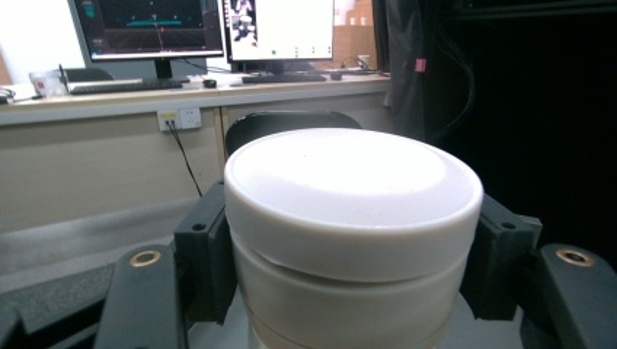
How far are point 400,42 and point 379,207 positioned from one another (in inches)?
61.47

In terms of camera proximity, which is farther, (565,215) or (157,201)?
(157,201)

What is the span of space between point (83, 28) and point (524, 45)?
1827 millimetres

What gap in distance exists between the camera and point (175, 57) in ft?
5.22

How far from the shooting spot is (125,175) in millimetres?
1370

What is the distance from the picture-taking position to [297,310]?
0.07 meters

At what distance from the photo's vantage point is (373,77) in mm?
1830

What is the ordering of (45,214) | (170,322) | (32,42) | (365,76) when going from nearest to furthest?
(170,322), (45,214), (365,76), (32,42)

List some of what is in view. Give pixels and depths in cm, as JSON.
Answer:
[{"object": "lid", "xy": [352, 199], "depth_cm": 6.7}]

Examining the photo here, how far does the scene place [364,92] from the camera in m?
1.75

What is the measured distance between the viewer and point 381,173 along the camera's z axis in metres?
0.08

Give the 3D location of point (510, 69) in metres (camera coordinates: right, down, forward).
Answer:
(0.802, -0.418, 1.238)

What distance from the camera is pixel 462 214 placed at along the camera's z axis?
0.06 metres

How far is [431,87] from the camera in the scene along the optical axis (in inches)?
57.29

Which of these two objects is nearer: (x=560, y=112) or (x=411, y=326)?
(x=411, y=326)

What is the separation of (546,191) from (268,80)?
1325 millimetres

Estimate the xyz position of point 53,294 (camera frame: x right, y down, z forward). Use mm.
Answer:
(-1007, 476, 1240)

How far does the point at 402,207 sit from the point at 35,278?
68.96 inches
